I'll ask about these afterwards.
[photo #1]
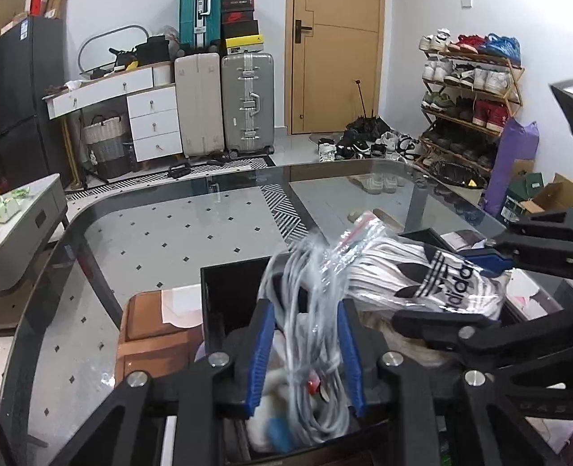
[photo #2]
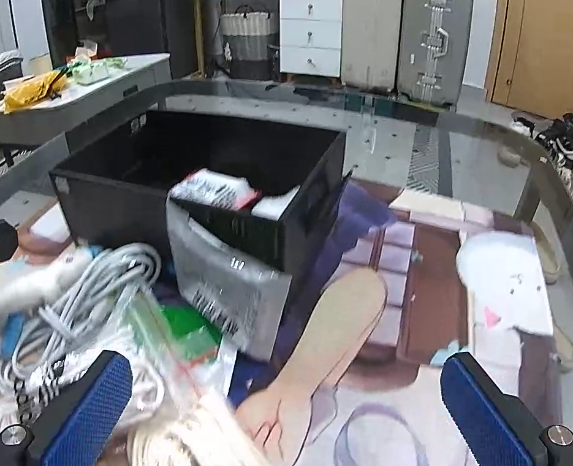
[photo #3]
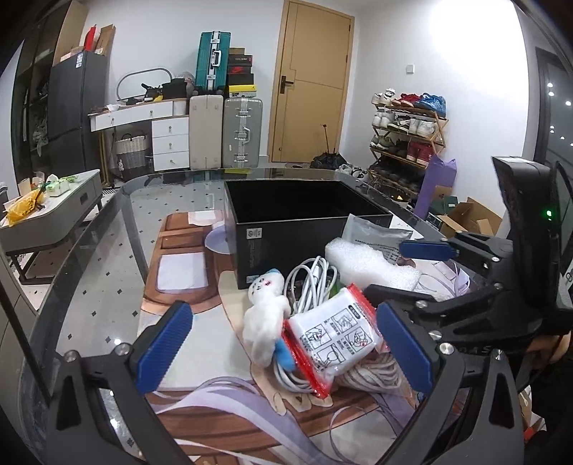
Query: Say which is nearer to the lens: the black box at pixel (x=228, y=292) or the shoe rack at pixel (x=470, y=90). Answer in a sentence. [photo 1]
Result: It's the black box.
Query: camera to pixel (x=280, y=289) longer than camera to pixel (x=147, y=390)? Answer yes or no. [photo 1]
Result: Yes
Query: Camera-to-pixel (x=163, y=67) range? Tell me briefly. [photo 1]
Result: 1436 mm, roughly.
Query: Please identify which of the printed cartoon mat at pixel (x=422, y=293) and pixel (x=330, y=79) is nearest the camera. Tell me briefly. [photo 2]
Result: Looks like the printed cartoon mat at pixel (x=422, y=293).
